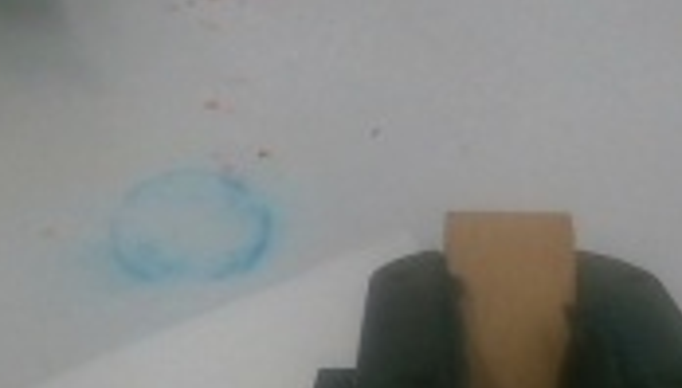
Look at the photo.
1. Quick one: depth of the small tan block located at (511, 346)?
Approximately 3.9 inches.
2. Which one is more in the foreground, the spot at (574, 311) or the spot at (535, 37)?
It's the spot at (574, 311).
3. Depth estimate for the spot at (484, 374), please.
It's 3.9 inches away.
4. Tell me the distance from the camera to the spot at (542, 41).
I'd say 12.8 inches.
5. Say the depth of the spot at (170, 88).
The depth is 12.2 inches.
6. For this image, determine the depth of the spot at (33, 197).
Roughly 10.9 inches.
7. Is the separation between the spot at (299, 5) and the camera under 20 inches? Return a boolean.
True
